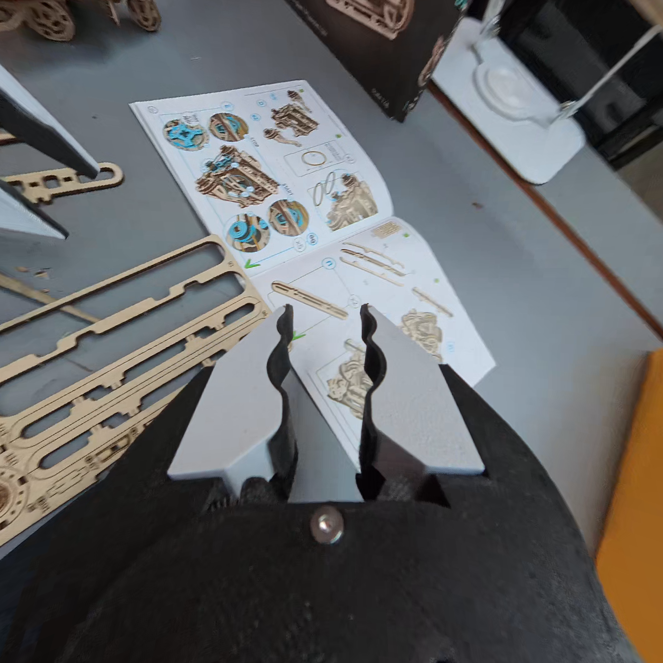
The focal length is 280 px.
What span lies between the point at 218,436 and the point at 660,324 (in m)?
0.455

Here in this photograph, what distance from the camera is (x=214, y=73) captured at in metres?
0.226

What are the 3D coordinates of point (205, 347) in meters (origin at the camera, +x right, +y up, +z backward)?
(-0.072, -0.009, -0.159)

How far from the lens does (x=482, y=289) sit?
0.798 ft

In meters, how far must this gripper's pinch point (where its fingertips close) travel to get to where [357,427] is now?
0.080

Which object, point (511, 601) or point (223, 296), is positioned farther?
point (223, 296)

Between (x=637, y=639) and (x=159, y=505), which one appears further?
(x=637, y=639)

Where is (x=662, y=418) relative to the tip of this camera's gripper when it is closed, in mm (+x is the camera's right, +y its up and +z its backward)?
(275, -85, -77)

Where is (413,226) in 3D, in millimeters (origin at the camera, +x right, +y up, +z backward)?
(71, 91, -241)

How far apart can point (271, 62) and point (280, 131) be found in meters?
0.085

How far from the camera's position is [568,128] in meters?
0.356

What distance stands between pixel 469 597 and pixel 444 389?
0.163 feet

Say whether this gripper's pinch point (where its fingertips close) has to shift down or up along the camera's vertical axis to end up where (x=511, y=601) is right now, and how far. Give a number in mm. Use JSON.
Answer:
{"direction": "down", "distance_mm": 53}

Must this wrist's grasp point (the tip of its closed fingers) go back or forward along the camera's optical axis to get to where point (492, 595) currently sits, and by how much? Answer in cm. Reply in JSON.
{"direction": "back", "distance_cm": 11.1}

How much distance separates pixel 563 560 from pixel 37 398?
204mm

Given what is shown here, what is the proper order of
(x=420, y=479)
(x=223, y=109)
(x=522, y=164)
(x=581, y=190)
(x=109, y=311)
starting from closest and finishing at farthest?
(x=420, y=479) < (x=109, y=311) < (x=223, y=109) < (x=522, y=164) < (x=581, y=190)

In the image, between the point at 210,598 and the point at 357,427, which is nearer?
the point at 210,598

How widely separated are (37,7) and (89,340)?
0.736ft

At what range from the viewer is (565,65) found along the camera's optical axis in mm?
810

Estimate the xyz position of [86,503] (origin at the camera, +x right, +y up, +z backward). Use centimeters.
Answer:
(-10.6, -7.4, -12.0)

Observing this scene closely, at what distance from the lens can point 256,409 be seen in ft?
0.256

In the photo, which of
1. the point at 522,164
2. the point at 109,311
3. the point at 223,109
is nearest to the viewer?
the point at 109,311

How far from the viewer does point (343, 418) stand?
17.6cm

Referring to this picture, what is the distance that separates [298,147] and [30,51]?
0.606 ft

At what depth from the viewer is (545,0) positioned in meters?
0.748

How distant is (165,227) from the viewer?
0.179m

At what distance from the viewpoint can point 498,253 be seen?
0.861 feet
